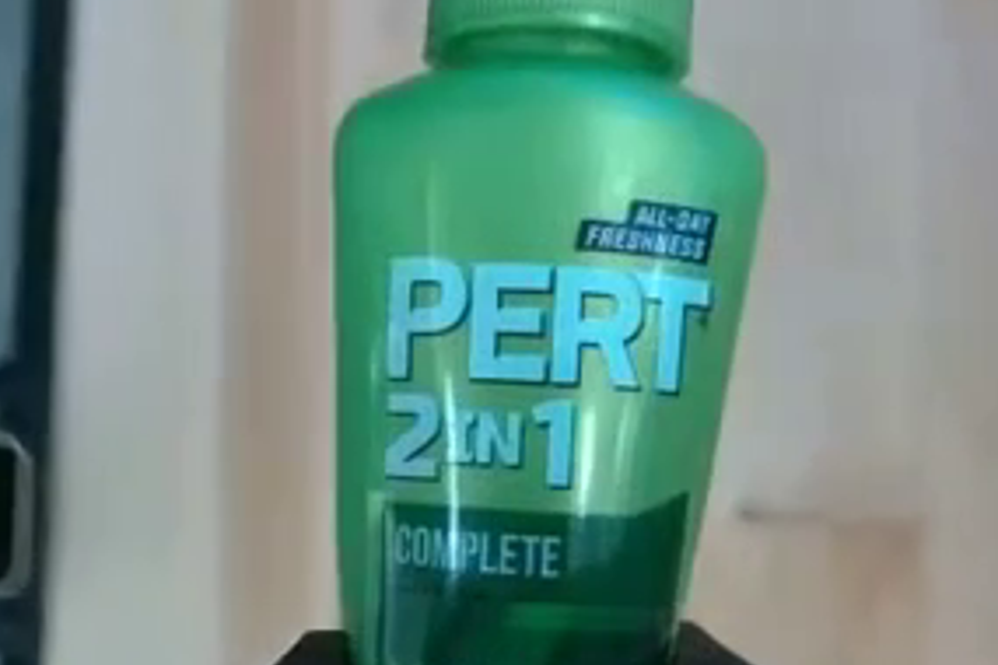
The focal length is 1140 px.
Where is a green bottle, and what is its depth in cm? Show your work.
Location: (548, 183)
Endpoints: (341, 455), (712, 455)
Size in the image = 712 - 341 = 371 px
Real size ≈ 3.1 cm
Distance from the camera = focal length × real size / size in the image = 1140 × 3.1 / 371 = 9.5 cm
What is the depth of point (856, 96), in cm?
20.7
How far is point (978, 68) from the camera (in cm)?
19.6
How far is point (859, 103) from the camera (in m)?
0.207
